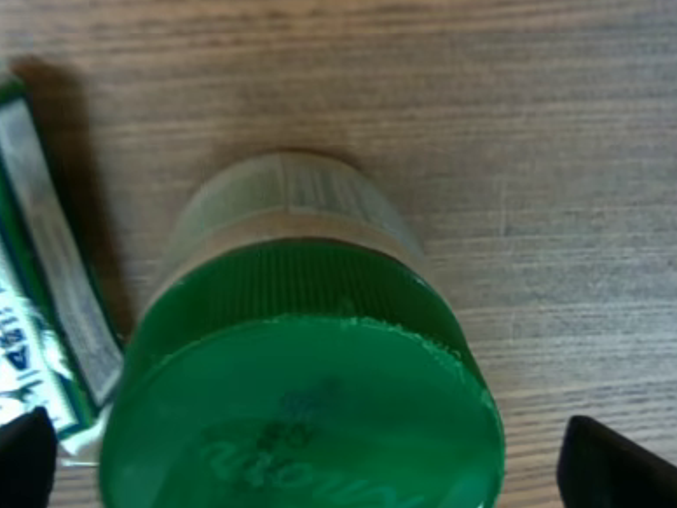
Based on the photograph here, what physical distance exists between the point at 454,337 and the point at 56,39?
0.117m

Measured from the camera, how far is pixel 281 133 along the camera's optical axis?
0.150 metres

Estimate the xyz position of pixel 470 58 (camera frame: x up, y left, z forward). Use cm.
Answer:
(5.1, -3.4, 14.7)

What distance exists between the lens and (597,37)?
0.487 feet

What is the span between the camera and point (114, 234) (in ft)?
0.515

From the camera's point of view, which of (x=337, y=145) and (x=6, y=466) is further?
(x=337, y=145)

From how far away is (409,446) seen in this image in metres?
0.086

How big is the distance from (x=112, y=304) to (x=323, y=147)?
78 millimetres

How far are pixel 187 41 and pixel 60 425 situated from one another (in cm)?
10.6

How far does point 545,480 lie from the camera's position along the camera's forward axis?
21.8cm

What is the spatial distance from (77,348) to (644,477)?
0.428ft

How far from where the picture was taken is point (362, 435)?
84 millimetres

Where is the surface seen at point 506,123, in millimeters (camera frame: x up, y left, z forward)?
(36, -46, 156)

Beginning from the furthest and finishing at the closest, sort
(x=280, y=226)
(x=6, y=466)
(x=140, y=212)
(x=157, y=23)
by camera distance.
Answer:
(x=140, y=212), (x=157, y=23), (x=280, y=226), (x=6, y=466)

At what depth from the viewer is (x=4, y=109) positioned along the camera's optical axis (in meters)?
0.123

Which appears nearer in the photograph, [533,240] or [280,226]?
[280,226]

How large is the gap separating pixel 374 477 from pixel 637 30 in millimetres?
132

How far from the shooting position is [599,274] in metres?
0.181

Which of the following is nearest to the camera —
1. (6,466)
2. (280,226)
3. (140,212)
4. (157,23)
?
(6,466)

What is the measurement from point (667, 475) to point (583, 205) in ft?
0.357

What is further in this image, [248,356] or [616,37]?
[616,37]

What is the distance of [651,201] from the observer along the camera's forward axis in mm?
171

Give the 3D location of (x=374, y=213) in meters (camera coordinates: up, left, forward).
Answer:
(0.009, -0.008, 0.131)
